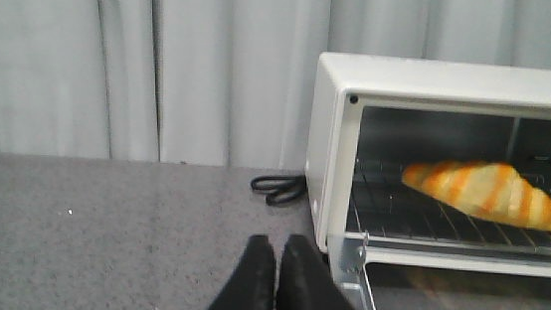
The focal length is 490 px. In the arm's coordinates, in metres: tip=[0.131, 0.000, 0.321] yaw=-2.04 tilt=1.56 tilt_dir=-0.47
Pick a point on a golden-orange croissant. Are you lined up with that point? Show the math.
Golden-orange croissant: pixel (488, 191)
Where the gripper would land if it went straight down: below the image
Error right in the image ≈ 0.217 m
Error up in the image ≈ 0.319 m
Image right, in the arm's axes = (cos(yaw), sin(yaw)) = (cos(-2.04), sin(-2.04)) = (-0.452, -0.892)
Image up, in the arm's axes = (-sin(yaw), cos(yaw)) = (0.892, -0.452)
Move = error right × image right + error up × image up = 0.217 × (-0.452, -0.892) + 0.319 × (0.892, -0.452) = (0.186, -0.338) m
Goal = tip + move = (0.131, 0.000) + (0.186, -0.338) = (0.317, -0.338) m
Length of the move = √(0.186² + (-0.338)²) = 0.386 m
Lined up (within 0.02 m)? 0.386 ≥ 0.02, so no
